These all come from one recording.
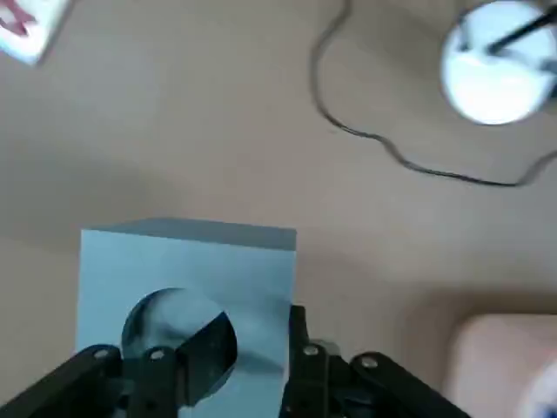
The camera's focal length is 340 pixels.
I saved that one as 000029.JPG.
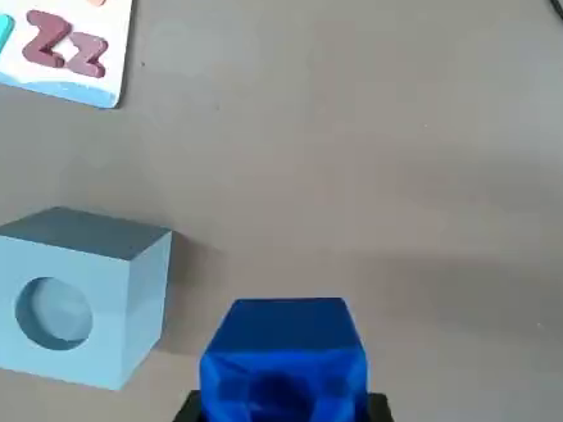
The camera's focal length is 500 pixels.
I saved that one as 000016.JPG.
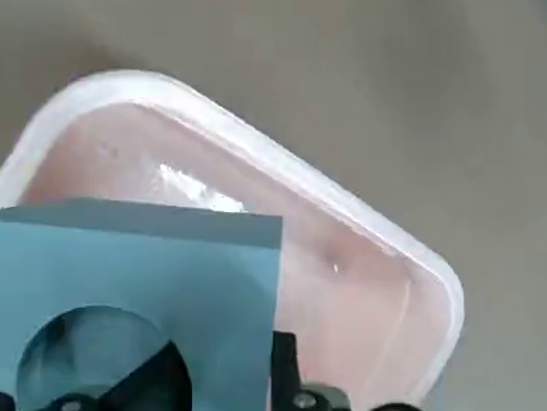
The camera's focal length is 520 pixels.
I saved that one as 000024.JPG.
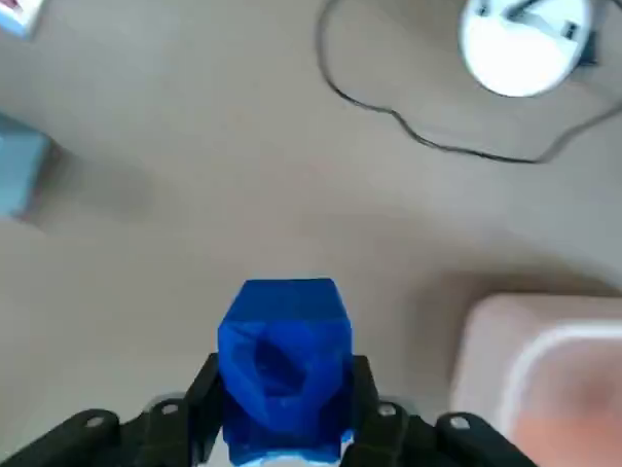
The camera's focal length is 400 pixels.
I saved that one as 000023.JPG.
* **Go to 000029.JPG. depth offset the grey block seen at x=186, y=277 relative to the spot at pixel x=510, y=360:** -0.202 meters
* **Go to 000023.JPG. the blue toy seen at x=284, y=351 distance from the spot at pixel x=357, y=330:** 0.404 meters
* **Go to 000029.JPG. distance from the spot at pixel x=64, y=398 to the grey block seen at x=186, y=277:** 0.063 meters
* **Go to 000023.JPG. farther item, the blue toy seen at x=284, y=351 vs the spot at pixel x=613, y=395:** the spot at pixel x=613, y=395
